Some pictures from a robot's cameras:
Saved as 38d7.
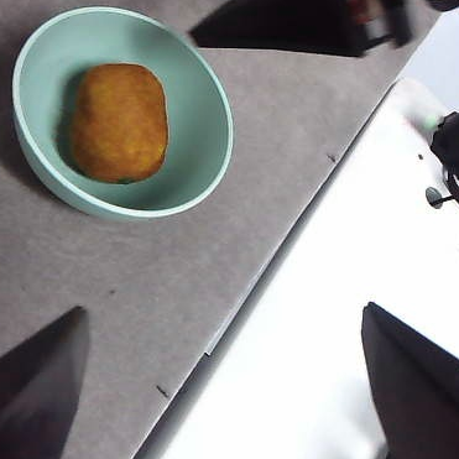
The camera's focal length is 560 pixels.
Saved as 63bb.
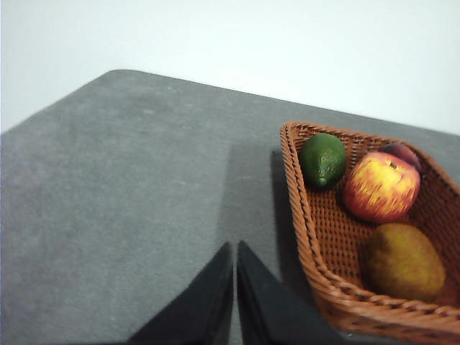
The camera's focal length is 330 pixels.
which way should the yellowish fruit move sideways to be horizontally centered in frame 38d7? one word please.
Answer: right
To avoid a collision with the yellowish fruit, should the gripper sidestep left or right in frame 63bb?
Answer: left
